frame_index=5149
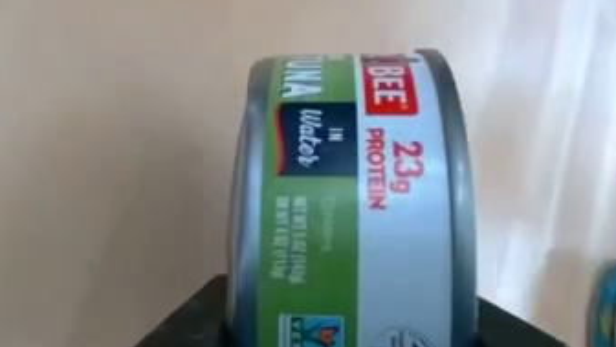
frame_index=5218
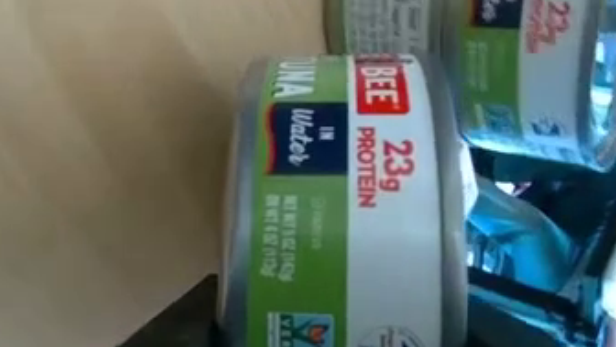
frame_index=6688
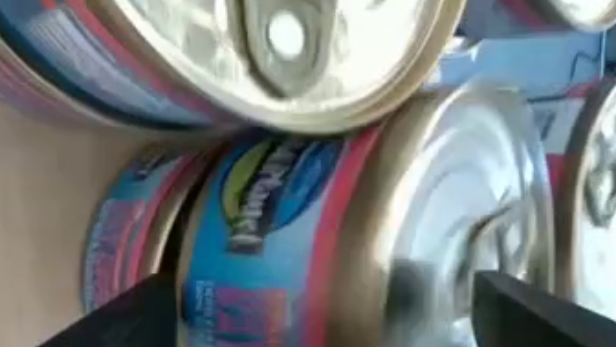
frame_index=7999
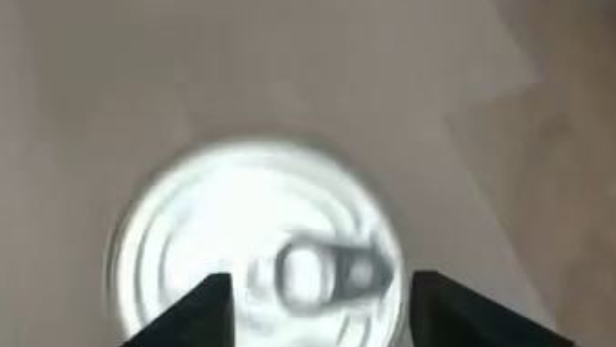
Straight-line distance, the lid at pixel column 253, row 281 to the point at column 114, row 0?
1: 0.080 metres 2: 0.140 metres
2
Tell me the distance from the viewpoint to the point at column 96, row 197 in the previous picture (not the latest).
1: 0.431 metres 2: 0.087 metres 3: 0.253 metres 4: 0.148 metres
4
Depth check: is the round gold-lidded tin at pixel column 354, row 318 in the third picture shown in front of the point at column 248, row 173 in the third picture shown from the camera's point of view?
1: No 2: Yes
2
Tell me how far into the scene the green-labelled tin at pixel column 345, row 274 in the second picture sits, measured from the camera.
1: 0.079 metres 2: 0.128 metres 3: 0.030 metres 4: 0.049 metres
1
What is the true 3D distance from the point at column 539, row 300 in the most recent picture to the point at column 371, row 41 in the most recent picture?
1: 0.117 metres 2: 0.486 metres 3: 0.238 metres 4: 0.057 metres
1
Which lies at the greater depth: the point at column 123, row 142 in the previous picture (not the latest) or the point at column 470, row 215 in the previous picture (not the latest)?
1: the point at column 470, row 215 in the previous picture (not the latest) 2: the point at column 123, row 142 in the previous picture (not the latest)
2
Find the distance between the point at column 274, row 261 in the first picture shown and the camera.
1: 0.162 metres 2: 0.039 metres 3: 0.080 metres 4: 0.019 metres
3
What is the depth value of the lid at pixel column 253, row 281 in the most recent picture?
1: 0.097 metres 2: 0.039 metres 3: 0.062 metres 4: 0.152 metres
4
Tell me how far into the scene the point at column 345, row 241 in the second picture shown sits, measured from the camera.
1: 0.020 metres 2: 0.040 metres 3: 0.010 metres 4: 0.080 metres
4
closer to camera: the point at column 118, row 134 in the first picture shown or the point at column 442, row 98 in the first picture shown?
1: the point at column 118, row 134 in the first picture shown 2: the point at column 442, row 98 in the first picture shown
2
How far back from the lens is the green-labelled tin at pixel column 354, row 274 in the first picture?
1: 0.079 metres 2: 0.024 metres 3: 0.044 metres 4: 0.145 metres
1
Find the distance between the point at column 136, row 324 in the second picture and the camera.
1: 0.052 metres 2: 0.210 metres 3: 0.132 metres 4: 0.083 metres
3
